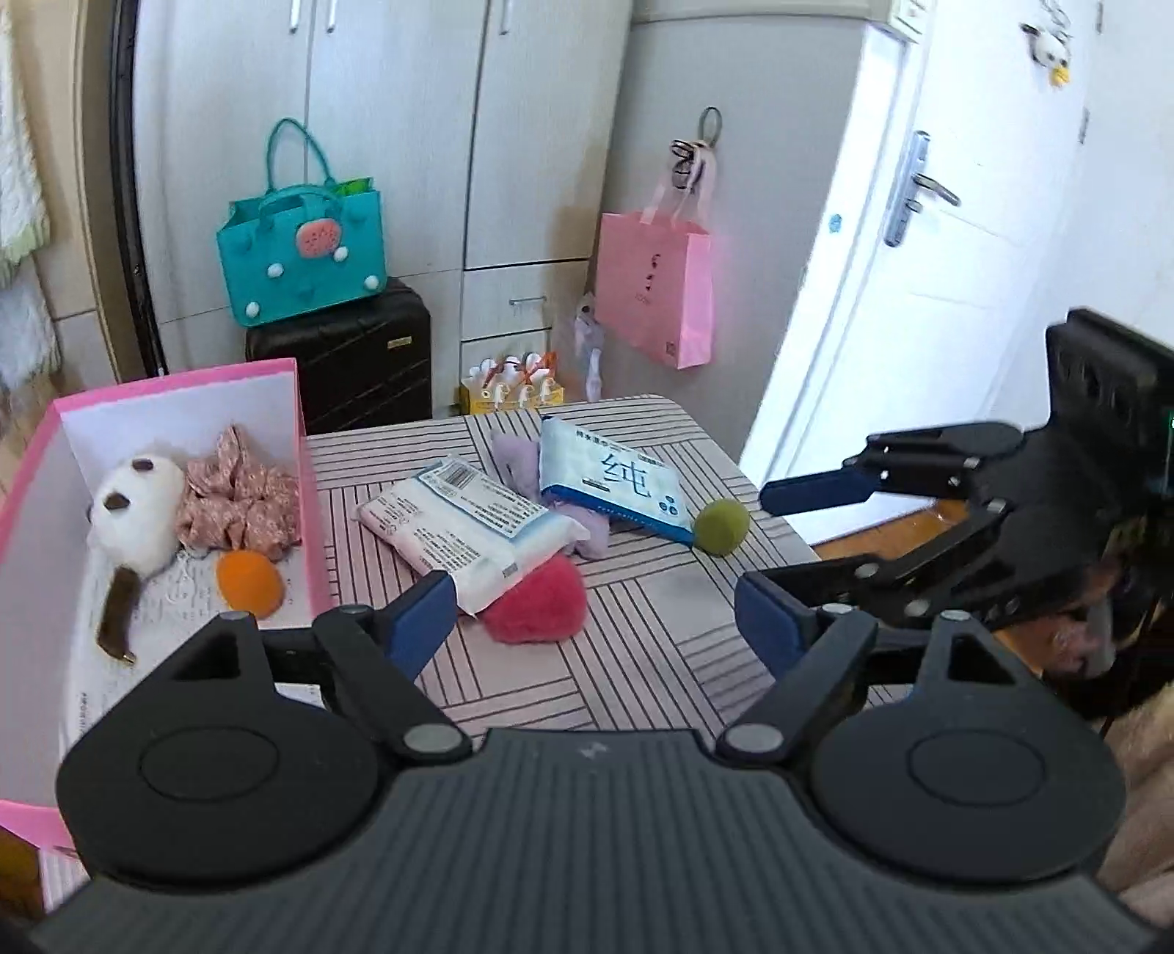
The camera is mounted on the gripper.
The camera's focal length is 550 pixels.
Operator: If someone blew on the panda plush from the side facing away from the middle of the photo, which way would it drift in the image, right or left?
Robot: right
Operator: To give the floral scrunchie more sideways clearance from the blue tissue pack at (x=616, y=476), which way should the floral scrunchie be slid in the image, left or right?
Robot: left
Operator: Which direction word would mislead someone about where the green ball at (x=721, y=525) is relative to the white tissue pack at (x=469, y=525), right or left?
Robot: left
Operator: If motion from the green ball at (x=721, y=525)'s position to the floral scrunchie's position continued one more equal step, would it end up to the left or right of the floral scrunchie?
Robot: left
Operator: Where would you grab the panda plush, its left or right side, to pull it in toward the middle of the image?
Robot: right
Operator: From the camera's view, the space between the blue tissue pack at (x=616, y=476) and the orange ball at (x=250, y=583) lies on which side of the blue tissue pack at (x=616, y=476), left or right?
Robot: left
